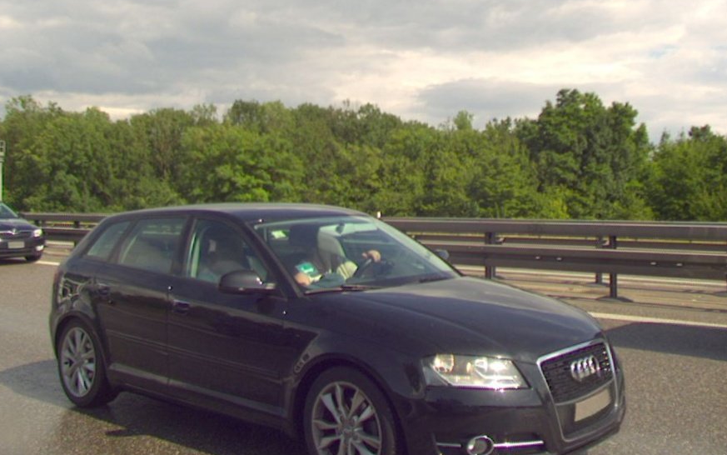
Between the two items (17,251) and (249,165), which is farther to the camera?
(249,165)

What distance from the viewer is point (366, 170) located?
64.3 m

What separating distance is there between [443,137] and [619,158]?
1400 cm

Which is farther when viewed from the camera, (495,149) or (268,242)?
(495,149)

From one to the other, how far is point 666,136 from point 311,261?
78.4 metres

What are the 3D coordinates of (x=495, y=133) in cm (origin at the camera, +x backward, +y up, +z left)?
(-7022, 779, -1119)

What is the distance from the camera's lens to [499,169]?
5783 cm

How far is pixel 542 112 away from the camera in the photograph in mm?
69158

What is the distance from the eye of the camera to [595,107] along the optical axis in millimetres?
67320

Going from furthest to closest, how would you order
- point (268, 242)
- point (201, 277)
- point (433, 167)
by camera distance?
1. point (433, 167)
2. point (268, 242)
3. point (201, 277)

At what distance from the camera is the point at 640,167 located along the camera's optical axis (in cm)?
6492

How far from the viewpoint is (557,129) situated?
64327 mm

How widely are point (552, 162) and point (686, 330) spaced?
187 ft

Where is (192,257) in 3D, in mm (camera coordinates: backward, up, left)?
(-5587, -188, 1147)

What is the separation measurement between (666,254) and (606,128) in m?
57.7

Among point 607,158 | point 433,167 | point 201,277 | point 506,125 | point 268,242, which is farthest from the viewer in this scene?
point 506,125

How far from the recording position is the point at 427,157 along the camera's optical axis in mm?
66260

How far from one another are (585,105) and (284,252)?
64672mm

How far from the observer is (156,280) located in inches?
207

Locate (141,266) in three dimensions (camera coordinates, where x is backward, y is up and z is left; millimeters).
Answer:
(-5443, -239, 1445)

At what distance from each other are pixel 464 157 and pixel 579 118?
377 inches

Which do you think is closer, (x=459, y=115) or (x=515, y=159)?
(x=515, y=159)

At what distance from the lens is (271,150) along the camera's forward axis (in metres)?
65.7
